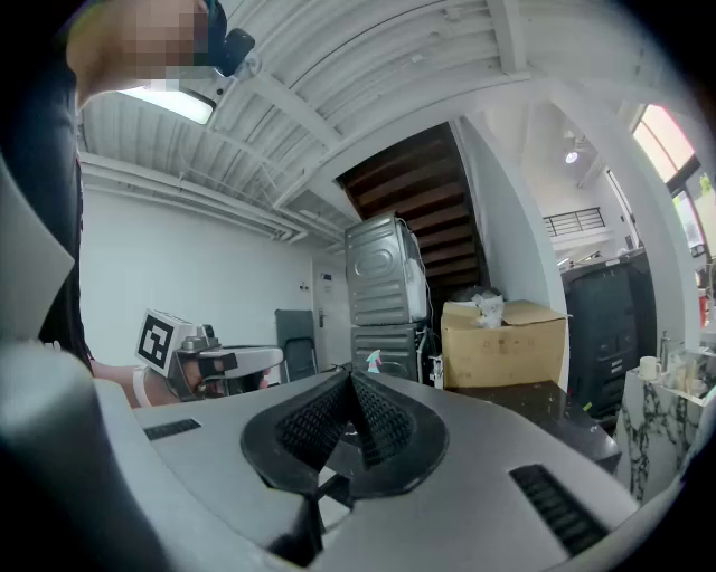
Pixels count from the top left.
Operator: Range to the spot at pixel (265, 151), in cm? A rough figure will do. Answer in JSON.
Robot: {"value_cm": 134}
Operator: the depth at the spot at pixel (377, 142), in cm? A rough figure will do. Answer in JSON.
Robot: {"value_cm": 122}
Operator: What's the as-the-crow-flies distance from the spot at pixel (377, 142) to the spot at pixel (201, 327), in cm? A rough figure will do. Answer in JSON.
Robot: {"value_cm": 172}
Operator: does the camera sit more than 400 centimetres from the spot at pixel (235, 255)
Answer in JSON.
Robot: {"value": false}
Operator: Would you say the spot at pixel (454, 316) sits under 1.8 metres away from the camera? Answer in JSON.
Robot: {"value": true}
